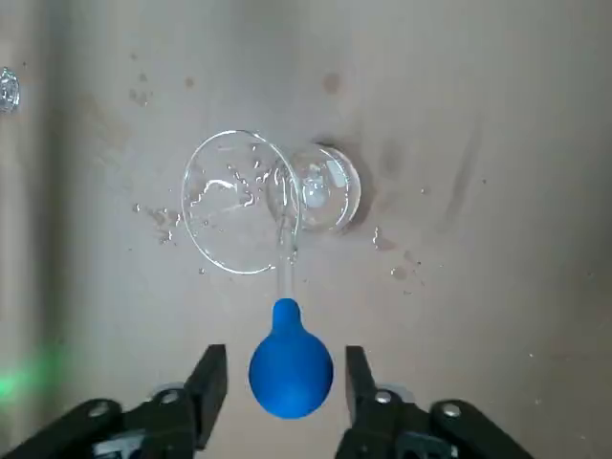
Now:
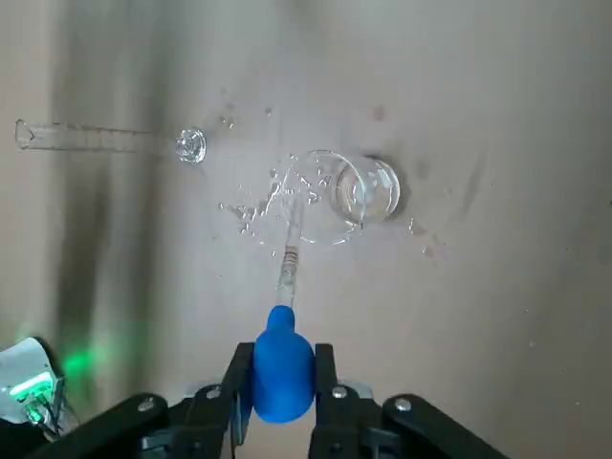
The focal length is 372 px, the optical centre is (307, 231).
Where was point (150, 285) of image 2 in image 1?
[59, 304]
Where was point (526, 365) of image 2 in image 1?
[527, 428]
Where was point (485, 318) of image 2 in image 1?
[473, 364]
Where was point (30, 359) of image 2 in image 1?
out of view
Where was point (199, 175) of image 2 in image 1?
[109, 167]
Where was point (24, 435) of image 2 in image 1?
out of view
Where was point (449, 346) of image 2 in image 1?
[426, 398]
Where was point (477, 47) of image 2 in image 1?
out of view
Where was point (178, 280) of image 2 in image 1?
[90, 300]
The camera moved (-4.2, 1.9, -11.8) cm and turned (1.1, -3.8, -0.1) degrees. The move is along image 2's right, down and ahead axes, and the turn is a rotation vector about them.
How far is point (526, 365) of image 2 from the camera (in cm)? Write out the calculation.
In image 1: (527, 428)
Lens distortion: small
Corrected for the turn = (527, 428) rotated by (-1.1, 3.8, 0.1) degrees = (564, 447)
Disparity in y = 447 - 365 = 82 px
Pixels from centre = 447 - 231 = 216 px
Depth = (focal length * move down - pixels from centre * move ahead) / disparity = (372 * 1.9 - 216 * (-11.8)) / 82 = (706.8 - (-2548.8)) / 82 = 3255.6 / 82 = 39.7 cm
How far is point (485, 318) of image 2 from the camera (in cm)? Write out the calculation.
In image 1: (473, 364)
Lens distortion: small
Corrected for the turn = (473, 364) rotated by (-1.1, 3.8, 0.1) degrees = (505, 377)
Disparity in y = 377 - 318 = 59 px
Pixels from centre = 377 - 231 = 146 px
Depth = (focal length * move down - pixels from centre * move ahead) / disparity = (372 * 1.9 - 146 * (-11.8)) / 59 = (706.8 - (-1722.8)) / 59 = 2429.6 / 59 = 41.2 cm
